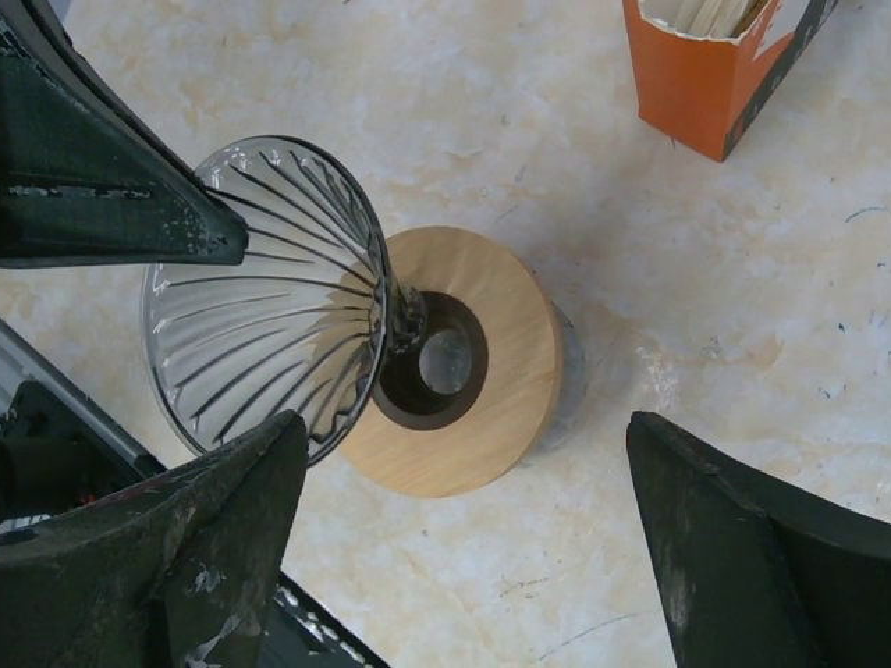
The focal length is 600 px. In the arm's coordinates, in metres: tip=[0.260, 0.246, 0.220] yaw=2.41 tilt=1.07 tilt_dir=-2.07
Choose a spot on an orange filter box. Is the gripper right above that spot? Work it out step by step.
Orange filter box: at (705, 77)
Where the gripper would land: (615, 427)
Offset right in the image ≈ 0.058 m
Offset up in the image ≈ 0.138 m
Image right, in the arm's axes = (cos(yaw), sin(yaw)) = (cos(2.41), sin(2.41)) = (-0.744, 0.668)
Image up, in the arm's axes = (-sin(yaw), cos(yaw)) = (-0.668, -0.744)
Move = offset right × image right + offset up × image up = 0.058 × (-0.744, 0.668) + 0.138 × (-0.668, -0.744) = (-0.135, -0.064) m
Goal = tip + move = (0.260, 0.246) + (-0.135, -0.064) = (0.125, 0.182) m
Length of the move = √((-0.135)² + (-0.064)²) = 0.149 m
Lined up (within 0.02 m)? 0.149 ≥ 0.02, so no
